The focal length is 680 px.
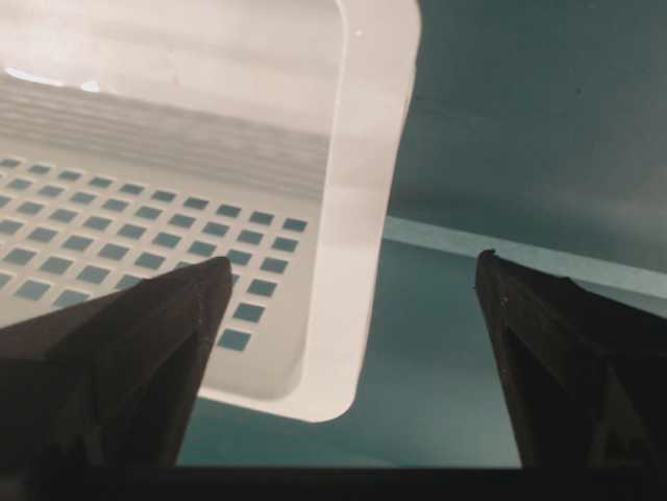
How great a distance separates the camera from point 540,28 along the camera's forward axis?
0.857 ft

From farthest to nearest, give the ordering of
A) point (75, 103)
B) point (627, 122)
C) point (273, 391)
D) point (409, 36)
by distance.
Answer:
point (75, 103)
point (627, 122)
point (273, 391)
point (409, 36)

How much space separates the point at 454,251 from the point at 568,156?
0.219 feet

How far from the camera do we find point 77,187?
1.019 feet

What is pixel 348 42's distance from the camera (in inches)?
6.30

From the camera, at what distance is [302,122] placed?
300 mm

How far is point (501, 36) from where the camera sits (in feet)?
0.87

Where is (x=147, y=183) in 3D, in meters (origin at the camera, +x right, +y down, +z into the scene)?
(-0.085, -0.036, 0.318)

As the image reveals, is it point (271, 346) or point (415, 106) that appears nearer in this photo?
point (271, 346)

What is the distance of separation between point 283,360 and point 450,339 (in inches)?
5.24

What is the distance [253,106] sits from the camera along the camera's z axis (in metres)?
0.30

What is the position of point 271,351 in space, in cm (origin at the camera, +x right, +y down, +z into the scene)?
(-2.0, 3.2, 23.9)

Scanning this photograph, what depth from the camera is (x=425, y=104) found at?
28.7 centimetres

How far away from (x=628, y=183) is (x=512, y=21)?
8.3cm

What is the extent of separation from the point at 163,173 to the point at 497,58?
0.527 feet

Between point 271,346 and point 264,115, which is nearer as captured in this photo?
point 271,346

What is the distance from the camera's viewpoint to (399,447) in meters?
0.39

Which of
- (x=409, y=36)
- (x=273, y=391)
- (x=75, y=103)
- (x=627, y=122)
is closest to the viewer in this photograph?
(x=409, y=36)

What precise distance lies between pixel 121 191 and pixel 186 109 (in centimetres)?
4.8

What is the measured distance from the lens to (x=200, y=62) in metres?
0.30

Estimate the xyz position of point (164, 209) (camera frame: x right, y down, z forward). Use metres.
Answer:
(-0.074, -0.023, 0.303)

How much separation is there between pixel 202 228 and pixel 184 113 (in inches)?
2.22

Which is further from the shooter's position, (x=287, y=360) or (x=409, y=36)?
(x=287, y=360)
